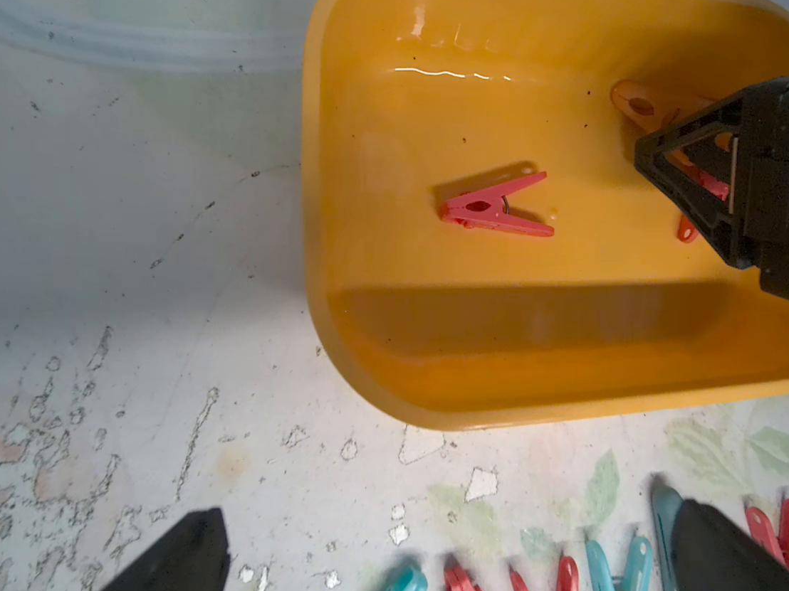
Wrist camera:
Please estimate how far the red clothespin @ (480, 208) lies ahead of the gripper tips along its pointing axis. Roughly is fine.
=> About 15 cm along the axis.
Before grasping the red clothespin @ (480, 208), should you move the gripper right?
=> Yes
